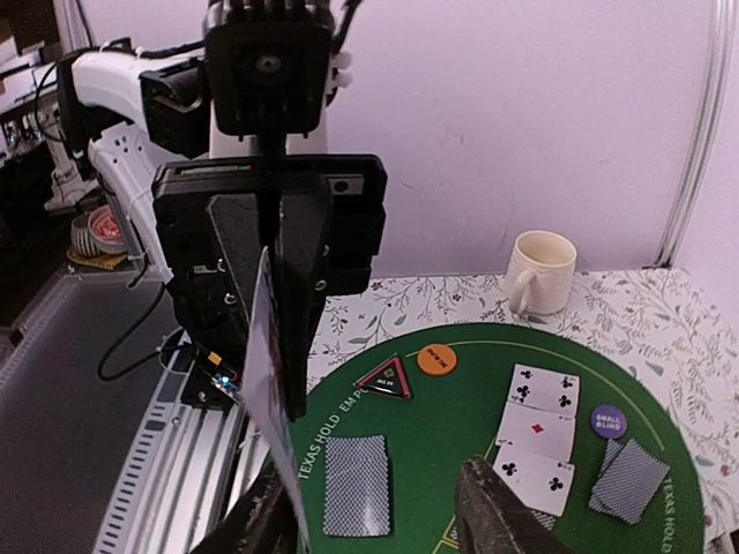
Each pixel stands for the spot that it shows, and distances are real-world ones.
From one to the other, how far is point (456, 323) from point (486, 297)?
7.6 centimetres

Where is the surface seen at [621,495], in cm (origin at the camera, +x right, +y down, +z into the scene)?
(25.1, 22.2, 29.6)

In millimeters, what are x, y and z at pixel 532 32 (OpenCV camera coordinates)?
(224, -335, 444)

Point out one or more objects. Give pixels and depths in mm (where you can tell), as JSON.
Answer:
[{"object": "white mug", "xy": [540, 271], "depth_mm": 490}, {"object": "card", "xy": [273, 386]}]

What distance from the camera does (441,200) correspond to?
2.002ft

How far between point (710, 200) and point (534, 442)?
52.7cm

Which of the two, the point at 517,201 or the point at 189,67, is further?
the point at 517,201

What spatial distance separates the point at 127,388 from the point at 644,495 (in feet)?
2.091

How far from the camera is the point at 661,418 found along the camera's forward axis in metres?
0.362

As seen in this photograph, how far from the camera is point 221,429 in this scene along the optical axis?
16.12 inches

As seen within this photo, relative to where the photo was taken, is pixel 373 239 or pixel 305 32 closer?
pixel 305 32

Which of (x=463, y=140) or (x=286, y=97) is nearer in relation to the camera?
(x=286, y=97)

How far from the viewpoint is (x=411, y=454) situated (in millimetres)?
377

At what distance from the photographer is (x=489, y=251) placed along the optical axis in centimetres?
66.0

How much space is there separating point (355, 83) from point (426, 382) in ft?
1.342

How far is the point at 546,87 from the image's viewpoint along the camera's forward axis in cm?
49.0

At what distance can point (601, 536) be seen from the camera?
0.273m

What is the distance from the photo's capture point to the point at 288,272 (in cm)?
12.8
